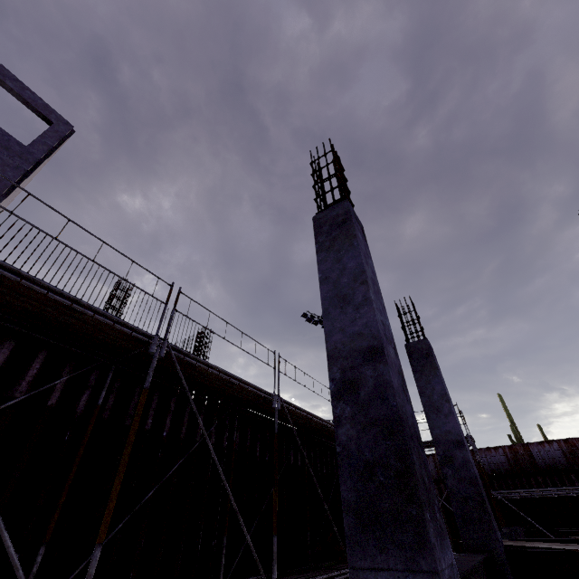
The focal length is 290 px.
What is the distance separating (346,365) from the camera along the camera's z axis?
2.88m

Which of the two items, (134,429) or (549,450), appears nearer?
(134,429)

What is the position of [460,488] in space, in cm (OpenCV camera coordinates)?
(335, 391, 568)

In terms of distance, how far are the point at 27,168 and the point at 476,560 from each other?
1673 centimetres

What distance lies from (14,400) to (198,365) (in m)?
3.11

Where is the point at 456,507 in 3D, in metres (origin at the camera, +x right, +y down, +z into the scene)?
(3.21, 4.20, 5.56)

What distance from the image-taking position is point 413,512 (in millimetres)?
2002

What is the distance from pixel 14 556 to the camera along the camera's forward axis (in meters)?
3.12

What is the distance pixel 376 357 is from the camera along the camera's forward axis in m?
2.74

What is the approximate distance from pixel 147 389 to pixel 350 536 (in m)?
4.19

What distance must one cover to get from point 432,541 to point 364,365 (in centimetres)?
130

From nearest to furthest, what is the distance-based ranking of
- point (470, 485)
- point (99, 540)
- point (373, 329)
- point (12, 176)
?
point (373, 329)
point (99, 540)
point (470, 485)
point (12, 176)

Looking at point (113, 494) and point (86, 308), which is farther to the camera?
point (86, 308)

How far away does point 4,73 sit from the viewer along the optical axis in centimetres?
1178

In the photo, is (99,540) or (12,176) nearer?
(99,540)

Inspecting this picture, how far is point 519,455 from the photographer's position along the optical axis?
2502 cm

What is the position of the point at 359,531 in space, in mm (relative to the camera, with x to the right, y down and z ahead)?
(512, 1767, 2113)

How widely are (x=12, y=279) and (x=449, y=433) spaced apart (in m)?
8.32

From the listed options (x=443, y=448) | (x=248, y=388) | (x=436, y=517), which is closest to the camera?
(x=436, y=517)

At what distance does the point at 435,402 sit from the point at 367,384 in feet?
16.9

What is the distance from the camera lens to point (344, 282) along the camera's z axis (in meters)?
3.47

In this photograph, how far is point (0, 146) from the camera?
10.7 metres

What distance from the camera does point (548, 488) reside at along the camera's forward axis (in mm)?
10477
